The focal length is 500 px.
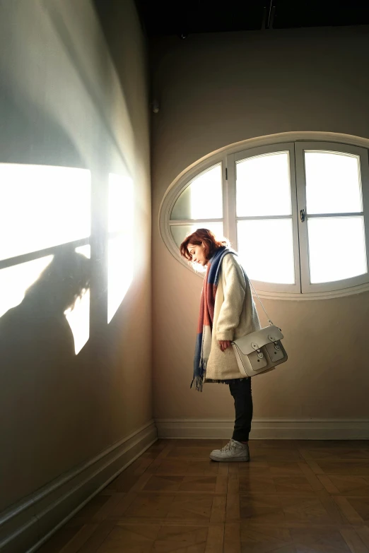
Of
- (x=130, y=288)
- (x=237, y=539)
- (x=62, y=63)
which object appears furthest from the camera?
(x=130, y=288)

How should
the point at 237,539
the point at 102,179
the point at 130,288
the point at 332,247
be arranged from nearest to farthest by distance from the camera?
the point at 237,539 < the point at 102,179 < the point at 130,288 < the point at 332,247

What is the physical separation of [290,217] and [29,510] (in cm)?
279

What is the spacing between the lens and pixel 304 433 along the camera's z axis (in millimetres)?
3453

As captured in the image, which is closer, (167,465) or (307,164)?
(167,465)

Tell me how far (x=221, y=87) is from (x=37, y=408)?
305cm

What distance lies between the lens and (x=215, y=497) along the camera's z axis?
2035 mm

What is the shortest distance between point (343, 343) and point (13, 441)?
8.60ft

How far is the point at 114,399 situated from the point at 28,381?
107 cm

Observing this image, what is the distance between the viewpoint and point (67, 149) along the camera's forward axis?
6.68 feet

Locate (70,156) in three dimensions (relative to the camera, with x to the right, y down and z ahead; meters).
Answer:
(-0.48, -0.50, 2.07)

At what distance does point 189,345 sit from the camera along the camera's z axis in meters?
3.64

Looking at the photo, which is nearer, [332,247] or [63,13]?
[63,13]

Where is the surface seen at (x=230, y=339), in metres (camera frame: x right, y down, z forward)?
(0.26, 0.35, 2.78)

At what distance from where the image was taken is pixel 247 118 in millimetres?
3830

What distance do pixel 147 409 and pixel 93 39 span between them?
2.30m

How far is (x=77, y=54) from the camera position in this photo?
86.5 inches

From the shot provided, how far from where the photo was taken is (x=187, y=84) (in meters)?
3.93

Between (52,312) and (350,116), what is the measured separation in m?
2.91

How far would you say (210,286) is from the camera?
2.96 metres

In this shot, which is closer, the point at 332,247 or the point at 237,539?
the point at 237,539

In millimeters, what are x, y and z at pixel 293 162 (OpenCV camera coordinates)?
(835, -870, 3791)

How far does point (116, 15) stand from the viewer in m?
2.95
